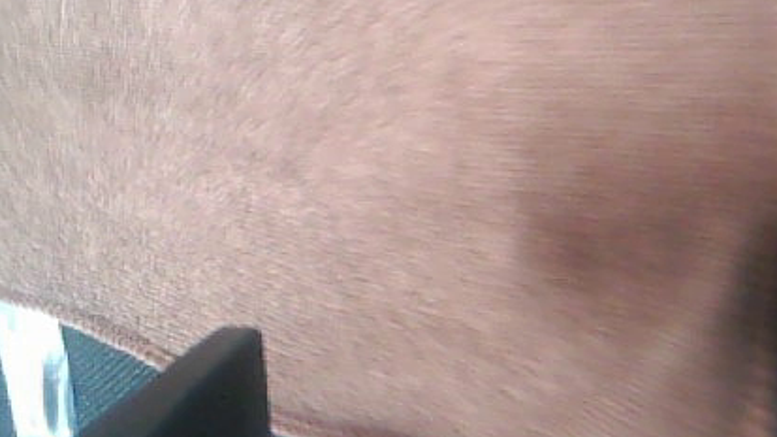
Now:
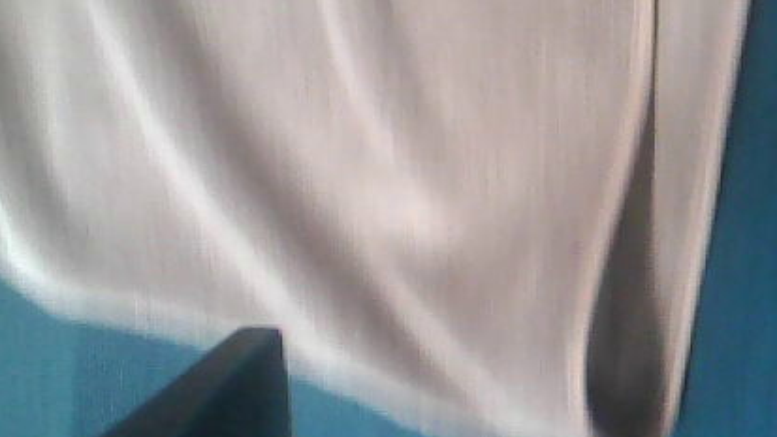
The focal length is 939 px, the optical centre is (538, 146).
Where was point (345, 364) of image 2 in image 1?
out of view
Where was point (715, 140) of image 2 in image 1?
out of view
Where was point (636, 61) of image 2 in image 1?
out of view
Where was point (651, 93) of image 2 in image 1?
out of view
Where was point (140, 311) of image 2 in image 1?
out of view
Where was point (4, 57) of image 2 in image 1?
out of view
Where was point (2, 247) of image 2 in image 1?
out of view
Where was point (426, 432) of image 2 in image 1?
out of view
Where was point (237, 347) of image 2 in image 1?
on the gripper
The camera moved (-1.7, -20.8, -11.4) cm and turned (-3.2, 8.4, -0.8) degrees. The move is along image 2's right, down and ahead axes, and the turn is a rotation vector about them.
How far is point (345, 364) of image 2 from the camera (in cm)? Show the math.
Match in image 1: out of view, so can't triangulate
Depth ≈ 25.3 cm
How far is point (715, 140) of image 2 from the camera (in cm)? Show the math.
Match in image 1: out of view, so can't triangulate
Depth ≈ 20.1 cm
